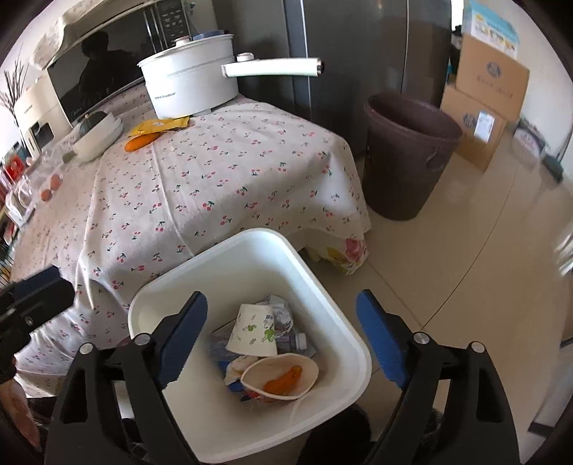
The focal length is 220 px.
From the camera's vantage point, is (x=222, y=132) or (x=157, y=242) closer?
(x=157, y=242)

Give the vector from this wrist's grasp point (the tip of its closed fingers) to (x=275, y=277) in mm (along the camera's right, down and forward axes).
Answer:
(-11, 26, 205)

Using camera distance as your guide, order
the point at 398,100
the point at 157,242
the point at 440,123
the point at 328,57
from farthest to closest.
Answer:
the point at 398,100 > the point at 440,123 > the point at 328,57 > the point at 157,242

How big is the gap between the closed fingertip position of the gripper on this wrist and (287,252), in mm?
119

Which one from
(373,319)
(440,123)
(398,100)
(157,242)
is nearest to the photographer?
(373,319)

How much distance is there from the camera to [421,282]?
1.510 ft

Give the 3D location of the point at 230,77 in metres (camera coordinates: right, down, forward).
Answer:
(-0.116, -0.355, 0.390)

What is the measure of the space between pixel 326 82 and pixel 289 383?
25.62 inches

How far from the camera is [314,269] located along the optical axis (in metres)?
0.515

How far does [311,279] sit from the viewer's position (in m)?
0.222

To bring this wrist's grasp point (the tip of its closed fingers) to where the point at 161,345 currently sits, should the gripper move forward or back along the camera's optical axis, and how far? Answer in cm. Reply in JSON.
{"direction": "back", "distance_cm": 6.4}

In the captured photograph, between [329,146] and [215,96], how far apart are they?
30.2cm

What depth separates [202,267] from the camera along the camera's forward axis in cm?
25.8

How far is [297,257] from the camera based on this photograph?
0.782 feet

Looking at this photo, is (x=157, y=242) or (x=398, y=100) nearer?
(x=157, y=242)

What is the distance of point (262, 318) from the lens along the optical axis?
1.046 feet

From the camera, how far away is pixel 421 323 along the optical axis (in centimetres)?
40.4

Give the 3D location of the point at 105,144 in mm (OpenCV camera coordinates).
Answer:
(-458, -239, 397)

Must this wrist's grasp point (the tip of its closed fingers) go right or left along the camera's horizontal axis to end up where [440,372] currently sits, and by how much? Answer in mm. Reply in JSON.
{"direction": "right", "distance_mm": 51}

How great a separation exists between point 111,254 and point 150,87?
1.298 feet

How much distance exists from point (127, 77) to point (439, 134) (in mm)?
899

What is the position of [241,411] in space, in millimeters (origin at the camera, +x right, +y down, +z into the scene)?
(-71, 304, 289)

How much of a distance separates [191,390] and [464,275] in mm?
672

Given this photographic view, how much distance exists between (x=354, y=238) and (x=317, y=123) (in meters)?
0.338

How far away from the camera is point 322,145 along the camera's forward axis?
27.3 centimetres

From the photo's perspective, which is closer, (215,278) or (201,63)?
(215,278)

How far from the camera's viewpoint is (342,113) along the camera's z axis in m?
0.528
